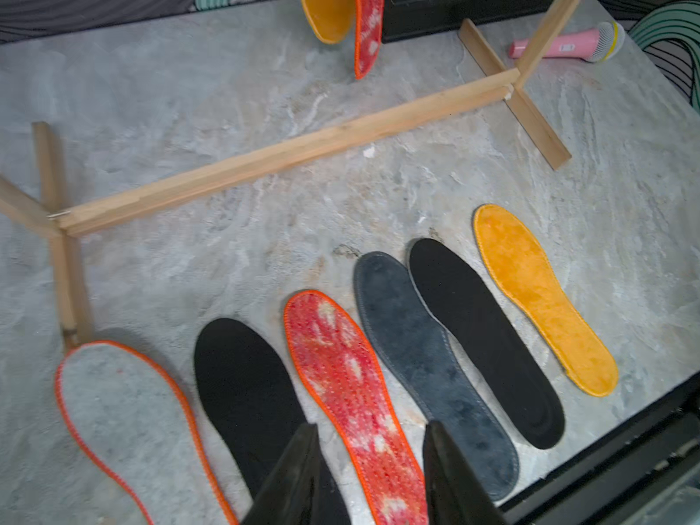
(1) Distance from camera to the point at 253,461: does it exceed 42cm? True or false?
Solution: false
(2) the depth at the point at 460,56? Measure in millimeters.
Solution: Estimated at 463mm.
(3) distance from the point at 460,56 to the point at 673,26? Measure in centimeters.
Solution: approx 41.6cm
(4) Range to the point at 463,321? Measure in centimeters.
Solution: Depth: 31.5cm.
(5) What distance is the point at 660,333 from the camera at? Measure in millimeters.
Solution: 325mm or so.
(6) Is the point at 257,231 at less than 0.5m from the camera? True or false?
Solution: true
